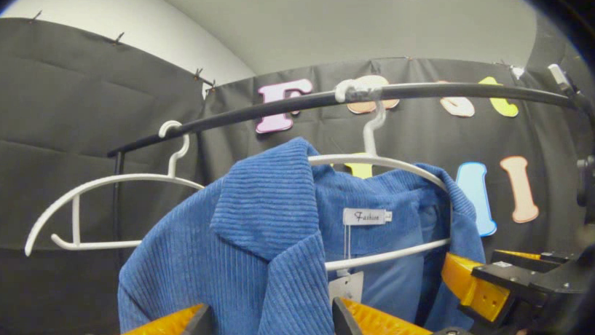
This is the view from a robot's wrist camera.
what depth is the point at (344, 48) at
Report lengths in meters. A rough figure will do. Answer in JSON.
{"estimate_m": 2.3}
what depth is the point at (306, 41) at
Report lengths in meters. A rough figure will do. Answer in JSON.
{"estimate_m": 2.2}
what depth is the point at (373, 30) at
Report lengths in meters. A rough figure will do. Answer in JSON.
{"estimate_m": 1.9}
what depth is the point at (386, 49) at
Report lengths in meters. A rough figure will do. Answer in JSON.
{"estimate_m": 2.2}
